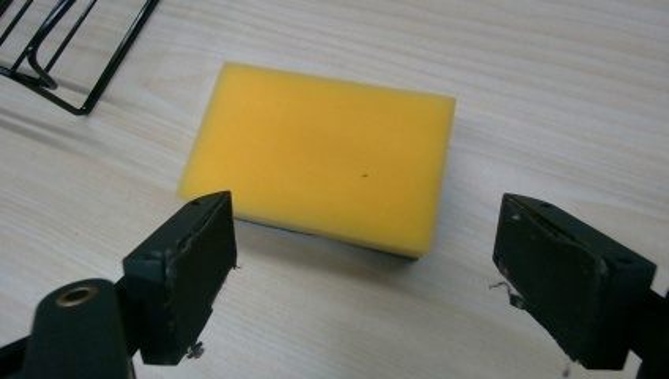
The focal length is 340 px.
From where the camera sits, does the spot at [482, 27] lie nearer than the spot at [488, 264]? True or false?
Answer:
false
How far away from the viewer does the spot at [666, 212] sit? [centimeters] Digits only.
Answer:
15.8
Is the spot at [376, 153] out past 9.9 cm from the camera? True or false?
Answer:
true
Estimate the distance that separates the spot at [360, 264] and the spot at [363, 300]. [centimeters] Digits only.
Answer:
1.7
I want to know how far the spot at [360, 264] is from the camera. [centimeters] Digits only.
Answer:
16.4
the depth at the spot at [363, 300]? [centimeters] Digits only.
Answer:
15.9
How far away does the spot at [220, 332] sit from the point where this was shot? [centimeters] Digits only.
Answer:
16.1
Estimate how far the spot at [482, 27] lies from the spot at [220, 332] in the physical scene. [centimeters] Digits only.
Answer:
21.6
